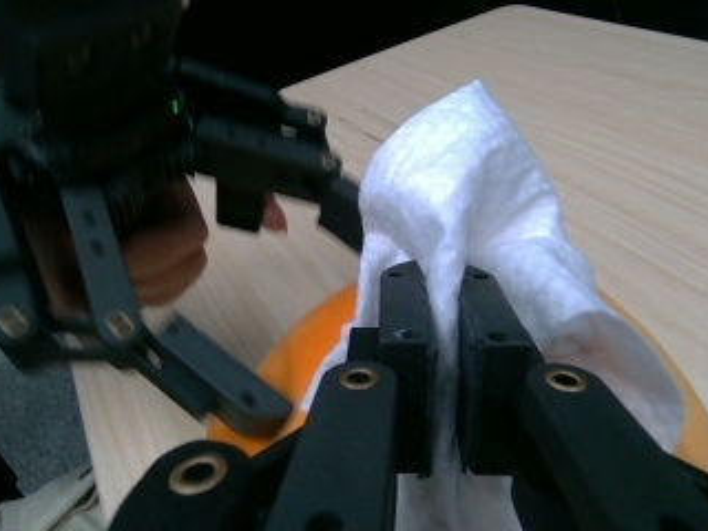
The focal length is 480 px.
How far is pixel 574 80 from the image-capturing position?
17.07 inches

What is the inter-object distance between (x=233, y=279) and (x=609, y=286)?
0.722 ft

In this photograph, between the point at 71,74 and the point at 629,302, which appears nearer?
the point at 71,74

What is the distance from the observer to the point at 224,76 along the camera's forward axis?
0.183m

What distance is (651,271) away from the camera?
0.820 feet

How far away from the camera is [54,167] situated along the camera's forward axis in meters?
0.140

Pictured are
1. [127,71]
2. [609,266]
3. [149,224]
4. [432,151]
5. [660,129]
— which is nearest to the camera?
[432,151]

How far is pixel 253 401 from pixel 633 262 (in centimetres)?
22.7

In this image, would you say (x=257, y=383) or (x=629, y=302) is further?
(x=629, y=302)

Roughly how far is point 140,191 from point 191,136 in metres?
0.025

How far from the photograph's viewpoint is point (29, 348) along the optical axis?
0.119m

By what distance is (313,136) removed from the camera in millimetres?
185

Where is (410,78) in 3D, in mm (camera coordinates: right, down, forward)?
(59, -195, 497)

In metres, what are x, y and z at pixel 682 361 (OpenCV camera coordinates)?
(0.150, 0.044, 0.208)

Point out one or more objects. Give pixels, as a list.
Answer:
- white tissue [470, 209]

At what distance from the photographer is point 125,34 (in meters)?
0.145

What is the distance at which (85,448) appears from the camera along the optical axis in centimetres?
105.0
